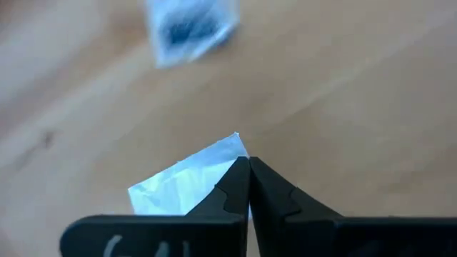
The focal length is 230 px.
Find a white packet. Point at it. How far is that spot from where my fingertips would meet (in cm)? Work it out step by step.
Where the fingertips would meet: at (251, 171), depth ≈ 11.0 cm
White packet: at (191, 24), depth ≈ 14.0 cm
Ahead = object depth − fingertip depth = 14.0 − 11.0 = 3.0 cm
Right of the fingertips ≈ -3.4 cm
Down from the fingertips ≈ -8.4 cm
Straight-line distance = √(ahead² + right² + down²) = √(3.0² + (-3.4)² + (-8.4)²) = 9.5 cm
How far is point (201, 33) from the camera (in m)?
0.139
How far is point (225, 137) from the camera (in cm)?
14.1
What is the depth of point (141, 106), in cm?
14.5
